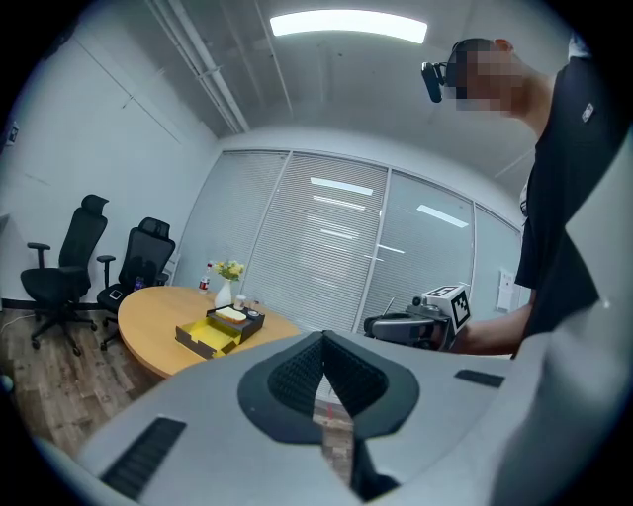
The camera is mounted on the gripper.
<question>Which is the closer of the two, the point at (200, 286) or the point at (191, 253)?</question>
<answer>The point at (200, 286)</answer>
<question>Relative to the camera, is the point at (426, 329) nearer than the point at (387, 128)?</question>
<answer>Yes</answer>
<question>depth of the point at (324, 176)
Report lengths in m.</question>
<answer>Approx. 1.43 metres</answer>
